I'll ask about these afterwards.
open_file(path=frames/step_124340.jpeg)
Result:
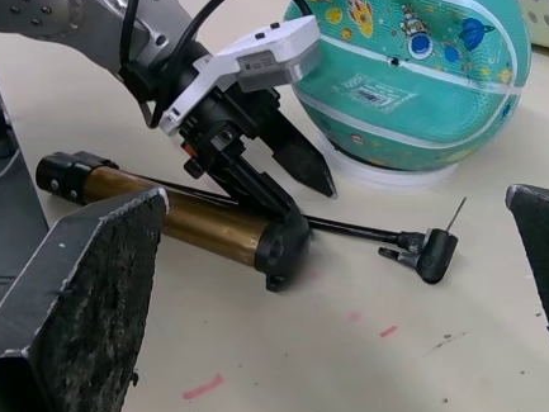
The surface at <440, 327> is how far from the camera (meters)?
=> ~0.260 m
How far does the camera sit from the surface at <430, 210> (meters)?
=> ~0.336 m
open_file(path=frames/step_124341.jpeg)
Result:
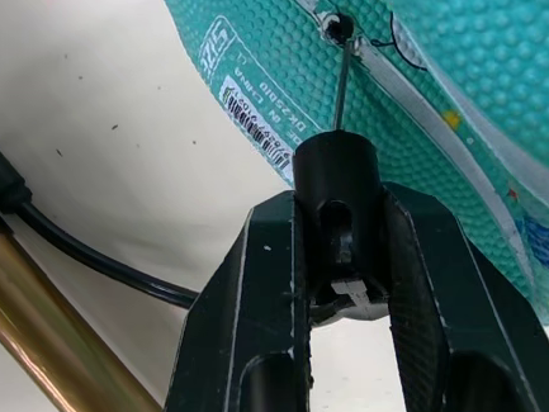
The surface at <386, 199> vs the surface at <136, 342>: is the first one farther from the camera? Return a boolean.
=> false
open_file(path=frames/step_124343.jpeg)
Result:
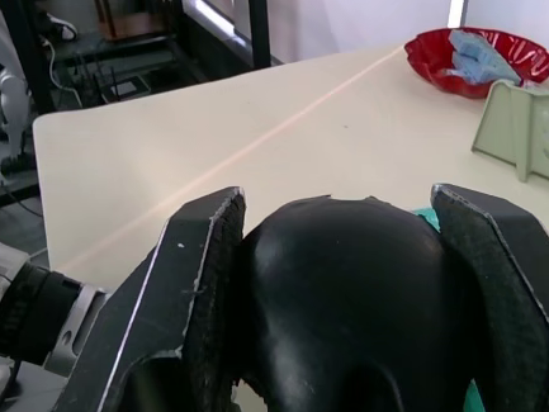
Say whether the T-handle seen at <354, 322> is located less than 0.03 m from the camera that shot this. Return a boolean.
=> false
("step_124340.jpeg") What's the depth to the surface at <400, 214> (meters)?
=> ~0.330 m
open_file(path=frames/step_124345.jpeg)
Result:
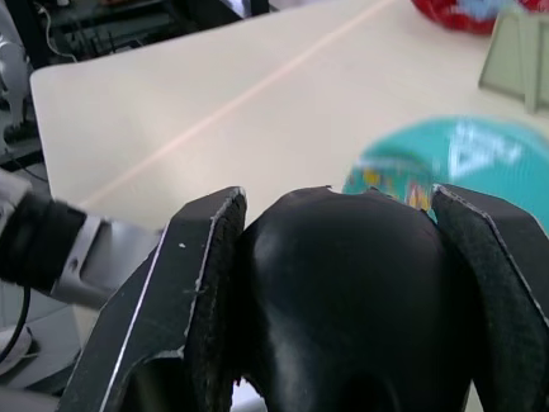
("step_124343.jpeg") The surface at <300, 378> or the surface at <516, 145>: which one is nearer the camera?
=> the surface at <300, 378>
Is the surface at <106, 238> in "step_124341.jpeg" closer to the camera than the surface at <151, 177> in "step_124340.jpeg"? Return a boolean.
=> true
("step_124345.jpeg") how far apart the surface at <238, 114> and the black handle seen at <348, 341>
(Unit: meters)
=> ~0.564 m
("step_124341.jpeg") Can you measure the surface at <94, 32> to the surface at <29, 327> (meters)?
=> ~0.123 m
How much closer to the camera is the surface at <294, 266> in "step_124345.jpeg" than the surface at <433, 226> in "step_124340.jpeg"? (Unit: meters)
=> 0.248 m
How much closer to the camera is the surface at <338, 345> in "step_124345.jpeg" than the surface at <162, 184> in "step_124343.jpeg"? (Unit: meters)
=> 0.550 m
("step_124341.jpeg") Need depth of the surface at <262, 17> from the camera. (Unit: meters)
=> ~0.116 m
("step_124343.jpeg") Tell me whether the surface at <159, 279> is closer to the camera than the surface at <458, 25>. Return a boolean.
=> true
